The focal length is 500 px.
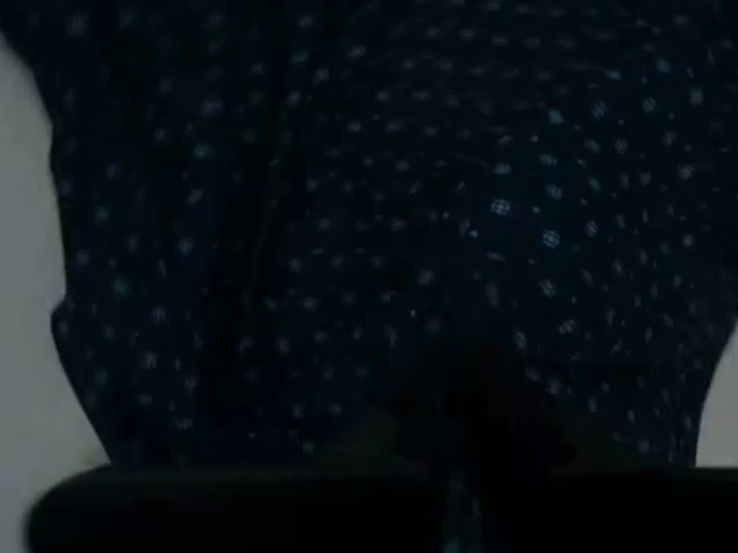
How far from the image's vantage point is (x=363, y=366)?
19.9 centimetres

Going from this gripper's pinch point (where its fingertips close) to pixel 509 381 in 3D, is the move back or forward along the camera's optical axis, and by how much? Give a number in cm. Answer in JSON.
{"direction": "back", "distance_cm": 2.5}

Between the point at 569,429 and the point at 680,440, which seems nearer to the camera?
the point at 569,429

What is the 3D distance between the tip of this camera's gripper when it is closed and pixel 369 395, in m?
0.096

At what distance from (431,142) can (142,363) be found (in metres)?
0.144

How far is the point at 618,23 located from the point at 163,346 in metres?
0.247

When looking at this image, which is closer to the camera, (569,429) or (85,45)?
(569,429)

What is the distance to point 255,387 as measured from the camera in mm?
200

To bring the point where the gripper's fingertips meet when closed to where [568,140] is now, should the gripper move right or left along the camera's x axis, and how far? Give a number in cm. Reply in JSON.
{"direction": "right", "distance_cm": 6.7}

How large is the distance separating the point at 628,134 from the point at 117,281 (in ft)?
0.739

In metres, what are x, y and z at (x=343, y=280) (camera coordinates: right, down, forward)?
(-0.010, 0.002, 0.203)

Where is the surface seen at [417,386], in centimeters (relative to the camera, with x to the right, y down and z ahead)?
(0.8, 1.9, 8.4)

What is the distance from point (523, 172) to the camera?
8.17 inches

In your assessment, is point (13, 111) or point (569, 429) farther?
point (13, 111)

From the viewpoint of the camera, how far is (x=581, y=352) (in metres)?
0.209

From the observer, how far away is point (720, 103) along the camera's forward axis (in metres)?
0.232

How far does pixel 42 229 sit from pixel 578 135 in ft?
0.733

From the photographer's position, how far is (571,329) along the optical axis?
8.16 inches

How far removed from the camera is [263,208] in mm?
205

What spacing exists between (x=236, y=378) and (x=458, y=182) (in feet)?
0.394

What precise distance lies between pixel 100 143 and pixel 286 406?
12.4 centimetres

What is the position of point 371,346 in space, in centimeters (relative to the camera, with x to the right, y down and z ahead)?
(0.1, 2.8, 20.0)

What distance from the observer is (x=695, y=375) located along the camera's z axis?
23.2 centimetres

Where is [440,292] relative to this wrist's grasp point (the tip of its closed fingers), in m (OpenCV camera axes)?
(0.008, -0.014, 0.093)

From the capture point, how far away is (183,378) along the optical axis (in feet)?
0.636
